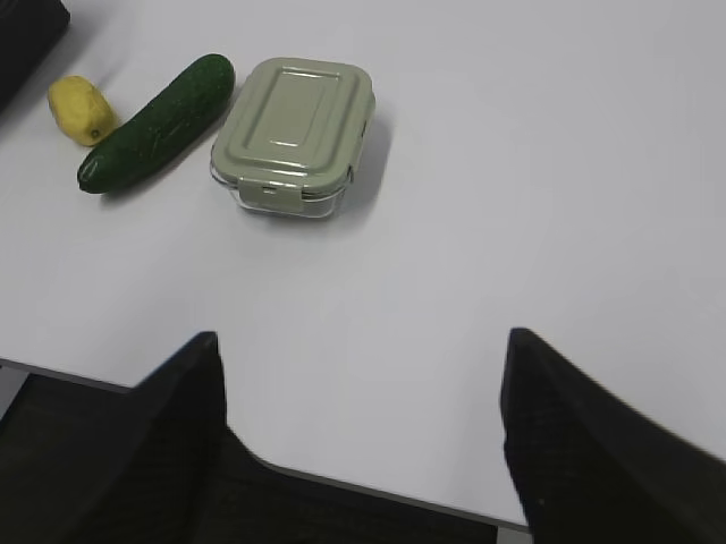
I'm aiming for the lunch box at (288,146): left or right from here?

left

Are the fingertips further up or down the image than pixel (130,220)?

down

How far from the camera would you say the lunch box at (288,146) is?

40.0 cm

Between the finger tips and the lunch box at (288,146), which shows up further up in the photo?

the lunch box at (288,146)

